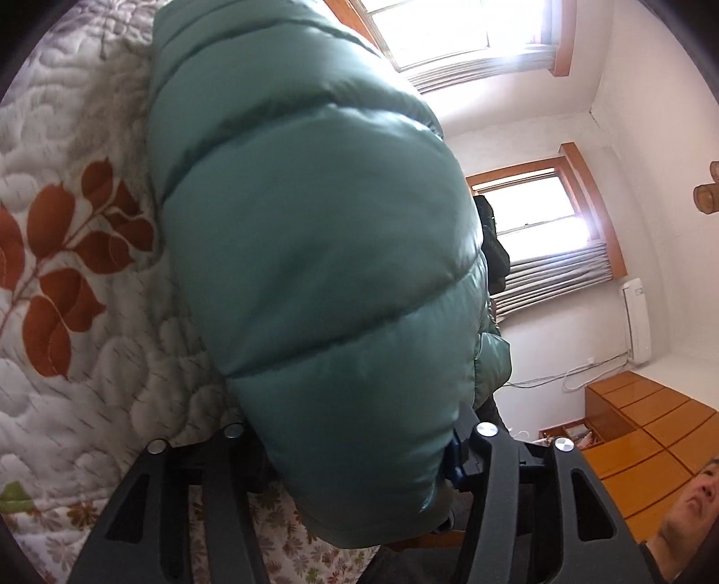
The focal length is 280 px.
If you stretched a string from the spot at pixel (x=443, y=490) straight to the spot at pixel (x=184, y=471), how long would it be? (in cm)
roughly 9.9 cm

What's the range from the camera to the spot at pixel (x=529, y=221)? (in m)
roughly 2.459 m

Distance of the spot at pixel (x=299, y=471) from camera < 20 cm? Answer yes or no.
yes

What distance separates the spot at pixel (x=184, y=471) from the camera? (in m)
roughly 0.069 m

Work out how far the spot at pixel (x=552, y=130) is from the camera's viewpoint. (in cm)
roughly 212.6 cm

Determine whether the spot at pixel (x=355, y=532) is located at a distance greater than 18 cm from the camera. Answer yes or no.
no

